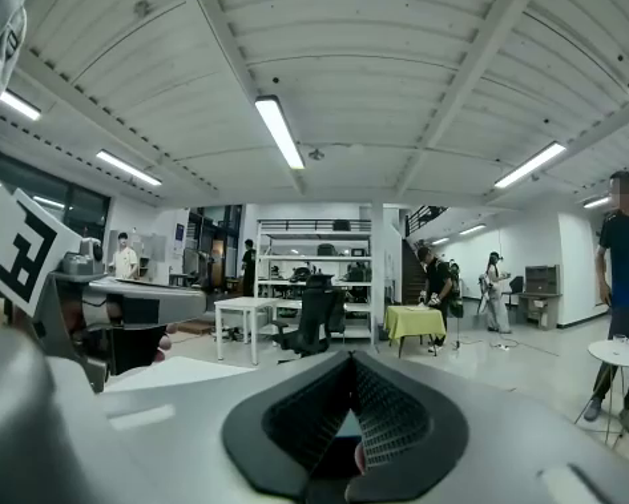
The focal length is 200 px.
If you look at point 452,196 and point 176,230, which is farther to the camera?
point 176,230

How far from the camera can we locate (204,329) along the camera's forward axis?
3500 mm

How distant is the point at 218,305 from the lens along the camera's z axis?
2525mm

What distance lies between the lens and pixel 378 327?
10.663 ft

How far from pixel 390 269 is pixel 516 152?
166.58 inches

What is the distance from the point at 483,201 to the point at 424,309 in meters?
2.92

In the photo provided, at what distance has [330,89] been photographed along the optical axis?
1698 mm

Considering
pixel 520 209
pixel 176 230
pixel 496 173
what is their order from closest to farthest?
pixel 496 173
pixel 520 209
pixel 176 230

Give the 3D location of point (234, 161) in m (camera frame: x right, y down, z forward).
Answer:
(-1.358, -1.486, 3.192)

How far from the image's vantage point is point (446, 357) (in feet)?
7.17

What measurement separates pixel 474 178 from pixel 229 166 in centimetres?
437.6

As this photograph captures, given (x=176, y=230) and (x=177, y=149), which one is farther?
(x=176, y=230)

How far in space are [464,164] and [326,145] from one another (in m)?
2.19

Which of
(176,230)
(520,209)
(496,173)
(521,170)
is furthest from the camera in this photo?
(176,230)

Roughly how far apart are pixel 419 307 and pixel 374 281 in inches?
39.41

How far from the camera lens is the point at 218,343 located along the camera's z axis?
247.4 cm

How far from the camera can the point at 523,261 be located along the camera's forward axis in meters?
3.05

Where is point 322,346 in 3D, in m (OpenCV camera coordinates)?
(0.060, 0.976, 1.973)

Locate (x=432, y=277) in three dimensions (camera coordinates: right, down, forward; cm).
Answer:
(165.3, 35.7, 250.0)

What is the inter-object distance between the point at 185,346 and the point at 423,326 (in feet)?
11.53

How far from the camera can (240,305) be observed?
8.404 feet

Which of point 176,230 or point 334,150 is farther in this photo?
point 176,230

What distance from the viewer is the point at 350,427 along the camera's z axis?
0.971ft
